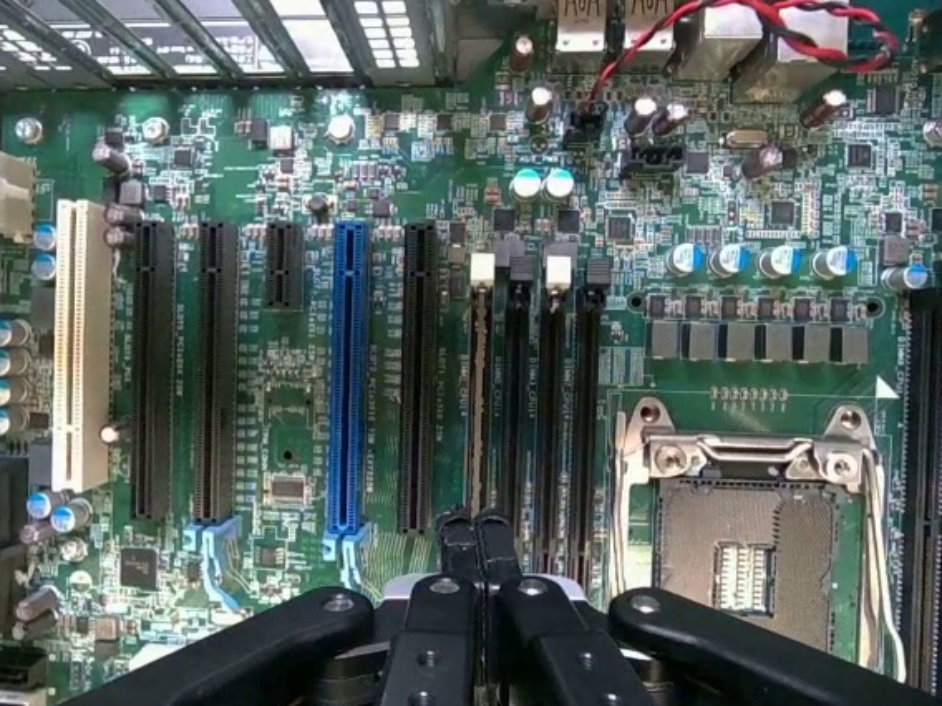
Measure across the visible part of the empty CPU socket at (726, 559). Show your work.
Actual size: about 5.0 cm
Edge pixels: (654, 556), (831, 564)
Size in pixels = sqrt((831 - 654)^2 + (564 - 556)^2) = 177 px
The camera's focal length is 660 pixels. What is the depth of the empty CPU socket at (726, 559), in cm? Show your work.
Distance = focal length * actual size / size in pixels = 660 * 5.0 / 177 = 18.6 cm
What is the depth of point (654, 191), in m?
0.19
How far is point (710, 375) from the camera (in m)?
0.19
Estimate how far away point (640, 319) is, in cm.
19.0
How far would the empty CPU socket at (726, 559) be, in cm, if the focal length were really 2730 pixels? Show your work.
Distance = focal length * actual size / size in pixels = 2730 * 5.0 / 177 = 77.1 cm
